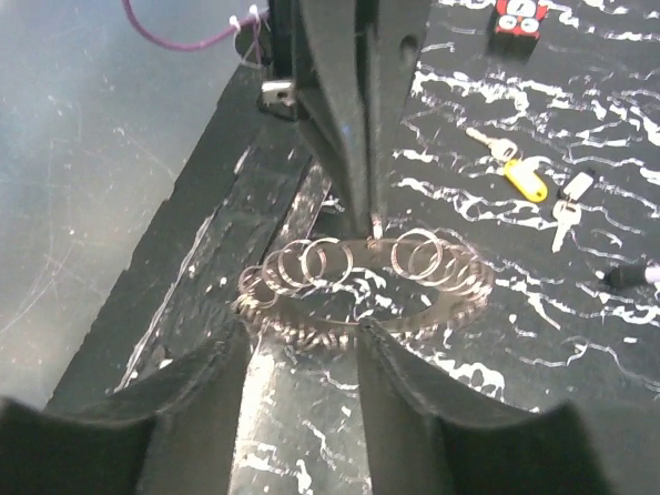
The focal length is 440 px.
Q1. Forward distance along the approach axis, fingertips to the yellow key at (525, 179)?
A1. 25.3 cm.

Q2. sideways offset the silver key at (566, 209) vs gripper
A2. Close to 24.6 cm to the right.

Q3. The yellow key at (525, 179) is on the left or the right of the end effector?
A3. Going by the photo, right.

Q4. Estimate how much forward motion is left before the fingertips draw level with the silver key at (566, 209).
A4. Around 22.5 cm to go.

